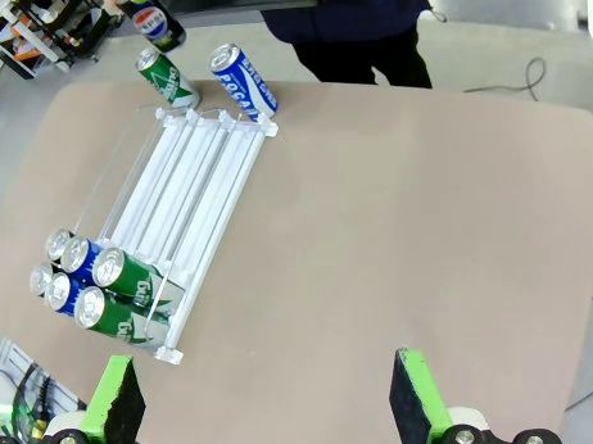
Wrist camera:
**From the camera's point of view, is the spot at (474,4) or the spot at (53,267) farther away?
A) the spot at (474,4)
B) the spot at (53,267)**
A

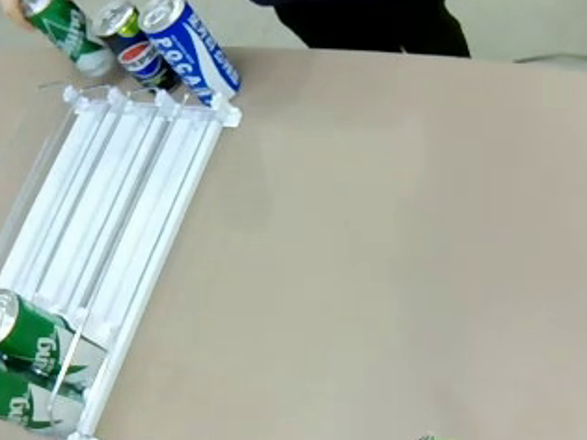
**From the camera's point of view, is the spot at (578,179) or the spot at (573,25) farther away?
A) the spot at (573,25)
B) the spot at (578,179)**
A

